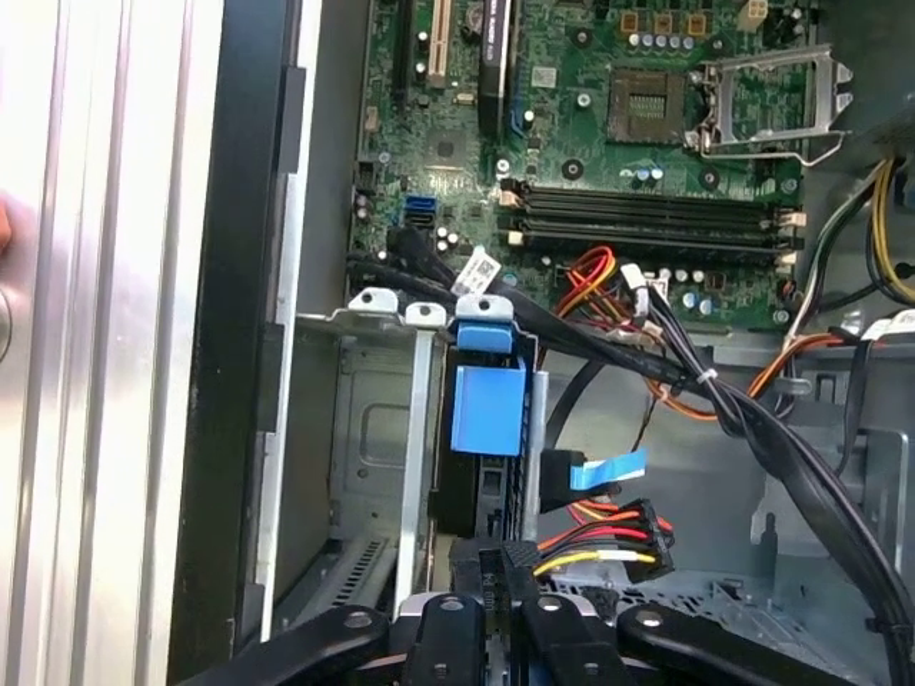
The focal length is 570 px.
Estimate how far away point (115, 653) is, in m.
0.340
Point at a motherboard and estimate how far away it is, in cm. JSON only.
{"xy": [532, 127], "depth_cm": 31.7}
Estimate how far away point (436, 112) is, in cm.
31.9
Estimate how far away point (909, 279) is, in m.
0.315
